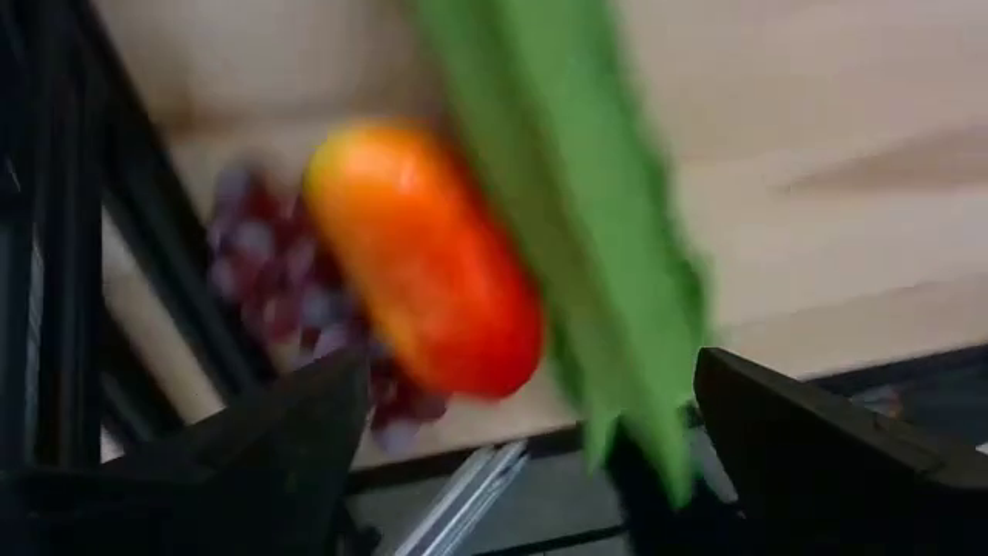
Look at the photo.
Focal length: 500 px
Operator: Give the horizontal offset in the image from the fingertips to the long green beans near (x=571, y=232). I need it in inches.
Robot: Right by 0.6 inches.
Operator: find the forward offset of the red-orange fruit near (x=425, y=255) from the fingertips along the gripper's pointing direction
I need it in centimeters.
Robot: 5.3 centimeters.
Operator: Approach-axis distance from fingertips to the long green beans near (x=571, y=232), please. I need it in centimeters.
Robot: 6.9 centimeters.
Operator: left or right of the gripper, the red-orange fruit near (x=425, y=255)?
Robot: Left.
